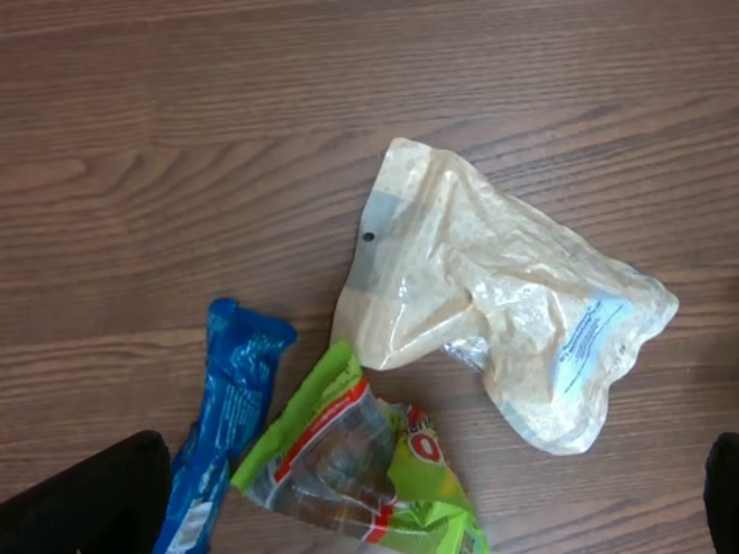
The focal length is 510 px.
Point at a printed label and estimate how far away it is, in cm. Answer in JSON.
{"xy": [606, 311], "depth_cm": 32.1}
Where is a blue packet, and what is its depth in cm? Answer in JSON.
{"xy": [249, 337], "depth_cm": 32.0}
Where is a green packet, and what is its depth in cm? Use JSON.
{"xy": [346, 468], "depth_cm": 29.6}
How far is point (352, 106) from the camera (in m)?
0.351
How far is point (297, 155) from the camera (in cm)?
35.0
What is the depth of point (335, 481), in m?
0.297
